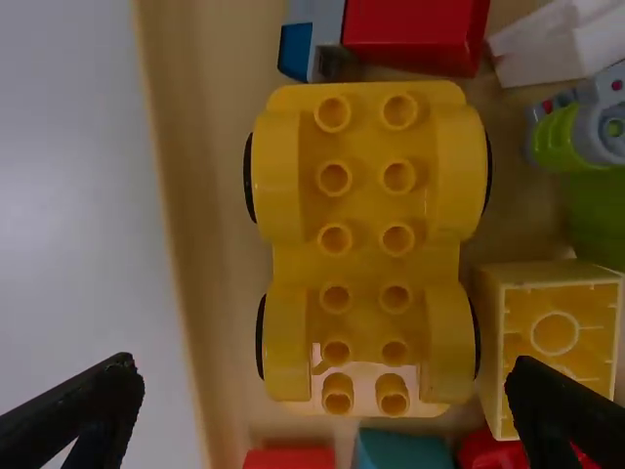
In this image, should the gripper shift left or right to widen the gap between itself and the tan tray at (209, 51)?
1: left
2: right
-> 2
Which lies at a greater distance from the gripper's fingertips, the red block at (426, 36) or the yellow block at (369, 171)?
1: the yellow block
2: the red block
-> 2
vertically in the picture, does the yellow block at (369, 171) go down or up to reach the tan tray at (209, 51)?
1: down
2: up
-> 2
